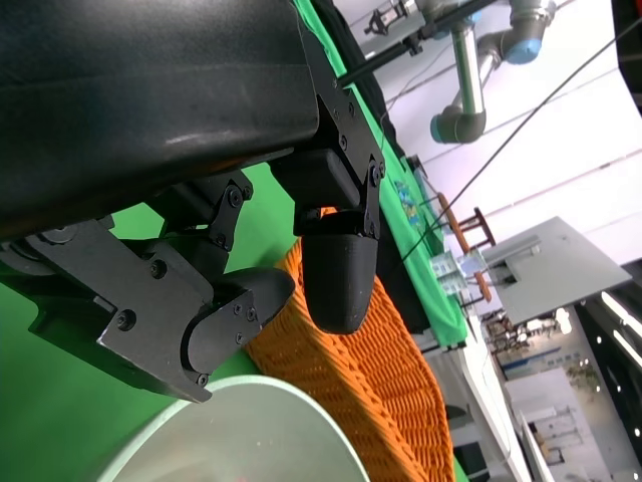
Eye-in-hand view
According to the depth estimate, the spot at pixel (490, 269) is one hundred forty-five centimetres from the camera.
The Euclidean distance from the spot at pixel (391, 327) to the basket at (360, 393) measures twenty centimetres.
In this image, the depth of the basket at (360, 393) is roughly twenty-eight centimetres.
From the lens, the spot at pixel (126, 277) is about eight centimetres away.
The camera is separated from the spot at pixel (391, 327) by forty-seven centimetres.
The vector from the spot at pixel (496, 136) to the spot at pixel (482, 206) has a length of thirty-three centimetres.
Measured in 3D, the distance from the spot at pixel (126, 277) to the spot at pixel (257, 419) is fifteen centimetres.
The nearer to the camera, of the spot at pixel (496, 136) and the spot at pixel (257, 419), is the spot at pixel (257, 419).
